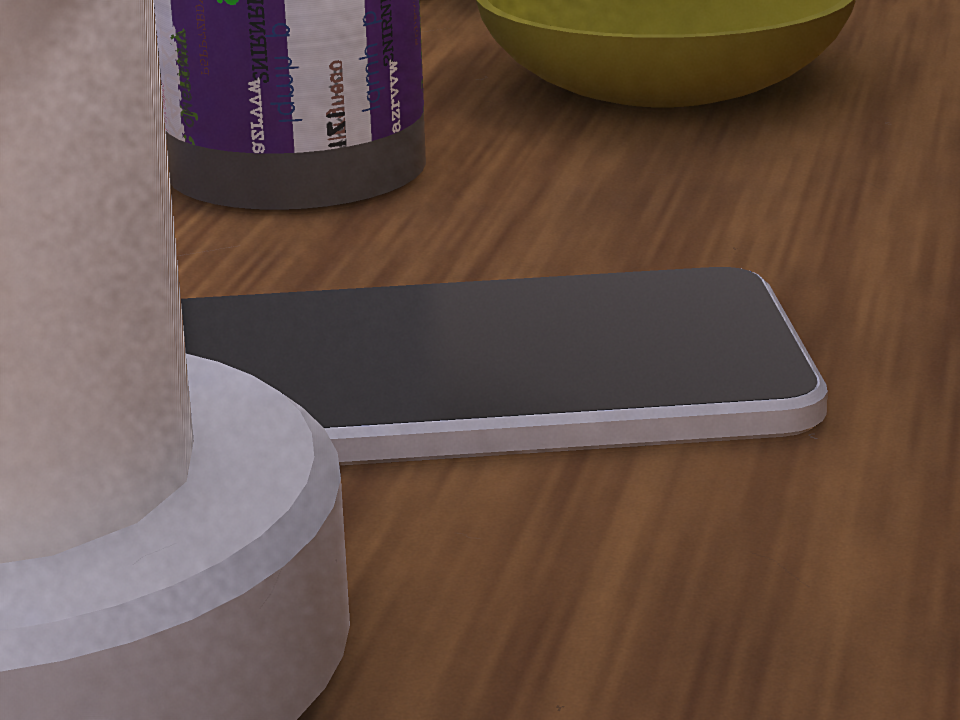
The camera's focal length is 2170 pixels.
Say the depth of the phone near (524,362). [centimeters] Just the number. 44.5
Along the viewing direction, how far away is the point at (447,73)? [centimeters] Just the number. 66.9
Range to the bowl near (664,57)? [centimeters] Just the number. 59.3
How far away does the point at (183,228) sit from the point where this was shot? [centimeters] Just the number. 54.8
